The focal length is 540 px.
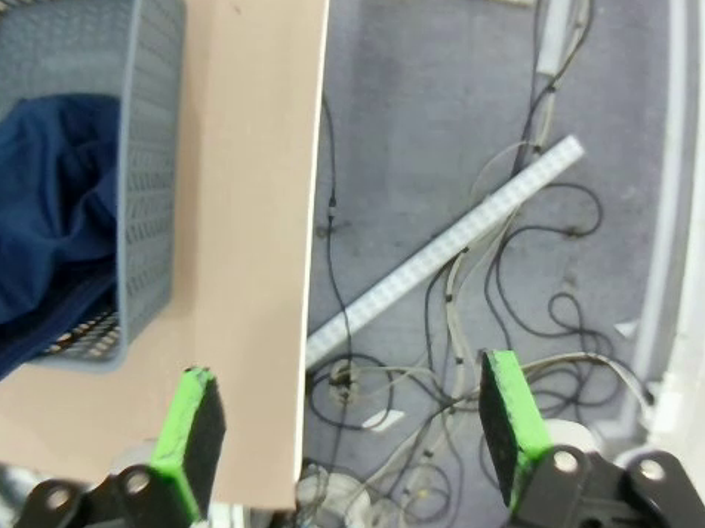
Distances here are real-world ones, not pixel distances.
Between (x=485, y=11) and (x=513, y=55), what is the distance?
0.14m

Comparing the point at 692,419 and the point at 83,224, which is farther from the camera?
the point at 692,419

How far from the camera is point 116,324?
0.39 m

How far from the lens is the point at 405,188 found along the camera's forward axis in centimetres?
135.2

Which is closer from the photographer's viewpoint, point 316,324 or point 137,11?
point 137,11

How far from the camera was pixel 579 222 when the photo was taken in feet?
4.49

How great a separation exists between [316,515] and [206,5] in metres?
1.43

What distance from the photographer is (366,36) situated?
1.28 m

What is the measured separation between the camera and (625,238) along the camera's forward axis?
137.2 centimetres

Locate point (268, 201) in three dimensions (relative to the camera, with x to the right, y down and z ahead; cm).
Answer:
(-6.9, -5.1, 44.2)

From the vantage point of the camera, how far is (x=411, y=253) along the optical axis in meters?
1.38

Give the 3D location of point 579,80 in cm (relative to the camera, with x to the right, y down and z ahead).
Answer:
(60.2, -49.0, 130.2)

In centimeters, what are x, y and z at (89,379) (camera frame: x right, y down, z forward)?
(-25.0, 10.9, 46.7)

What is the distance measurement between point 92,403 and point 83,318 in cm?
15.1

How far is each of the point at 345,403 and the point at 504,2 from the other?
1.15 metres

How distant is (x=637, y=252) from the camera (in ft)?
4.51

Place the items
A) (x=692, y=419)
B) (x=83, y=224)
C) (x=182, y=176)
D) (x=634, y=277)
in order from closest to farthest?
(x=83, y=224) < (x=182, y=176) < (x=692, y=419) < (x=634, y=277)

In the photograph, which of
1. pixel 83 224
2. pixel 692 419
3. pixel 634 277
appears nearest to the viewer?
pixel 83 224

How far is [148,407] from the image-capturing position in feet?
1.54

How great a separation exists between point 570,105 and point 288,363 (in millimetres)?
1173

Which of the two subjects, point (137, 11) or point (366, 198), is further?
point (366, 198)

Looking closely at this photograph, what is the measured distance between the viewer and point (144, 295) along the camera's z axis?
0.37 metres

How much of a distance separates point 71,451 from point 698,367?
141.4 centimetres
